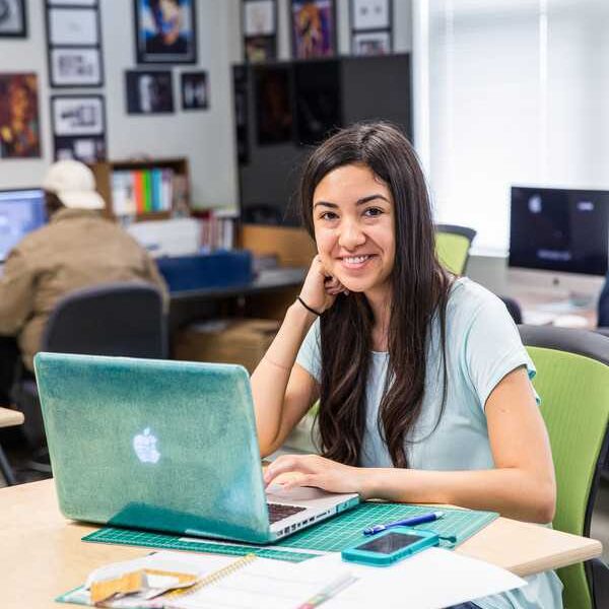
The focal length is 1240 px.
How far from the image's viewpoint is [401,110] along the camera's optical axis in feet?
16.9

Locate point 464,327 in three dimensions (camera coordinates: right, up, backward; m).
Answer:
(0.25, -0.04, -1.94)

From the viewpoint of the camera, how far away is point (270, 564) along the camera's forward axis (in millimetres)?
1500

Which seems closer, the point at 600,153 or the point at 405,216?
the point at 405,216

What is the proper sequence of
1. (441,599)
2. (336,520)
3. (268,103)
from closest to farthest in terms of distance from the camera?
1. (441,599)
2. (336,520)
3. (268,103)

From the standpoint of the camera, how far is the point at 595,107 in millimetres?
5098

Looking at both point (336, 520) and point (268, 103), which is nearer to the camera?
point (336, 520)

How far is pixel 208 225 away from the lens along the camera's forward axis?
20.6 feet

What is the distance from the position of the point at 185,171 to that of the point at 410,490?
480 centimetres

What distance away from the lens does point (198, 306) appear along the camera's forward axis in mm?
6027

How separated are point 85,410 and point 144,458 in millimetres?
113

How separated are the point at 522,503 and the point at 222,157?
5.07 metres

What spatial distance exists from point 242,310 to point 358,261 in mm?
4185

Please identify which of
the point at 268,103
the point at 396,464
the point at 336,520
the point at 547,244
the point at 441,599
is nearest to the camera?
the point at 441,599

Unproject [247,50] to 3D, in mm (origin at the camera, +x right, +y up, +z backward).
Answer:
(-303, 1342, -6551)

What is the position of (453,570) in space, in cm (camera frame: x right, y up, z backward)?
(17, -31, -145)

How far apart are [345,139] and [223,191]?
475 centimetres

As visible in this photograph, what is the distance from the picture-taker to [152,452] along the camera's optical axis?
164cm

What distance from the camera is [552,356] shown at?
2.06m

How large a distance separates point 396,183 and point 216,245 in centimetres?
437

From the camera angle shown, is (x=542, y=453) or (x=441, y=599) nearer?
(x=441, y=599)

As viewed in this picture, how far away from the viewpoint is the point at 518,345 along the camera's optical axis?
1885 mm

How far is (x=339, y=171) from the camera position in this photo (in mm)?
1964
